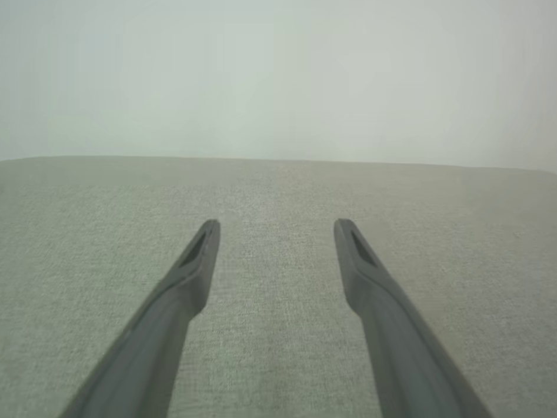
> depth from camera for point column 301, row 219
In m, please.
0.280 m
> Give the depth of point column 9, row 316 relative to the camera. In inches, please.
6.6 in
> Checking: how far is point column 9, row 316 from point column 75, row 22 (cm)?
48.0 cm
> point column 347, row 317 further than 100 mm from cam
yes
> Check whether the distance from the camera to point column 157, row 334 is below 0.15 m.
yes
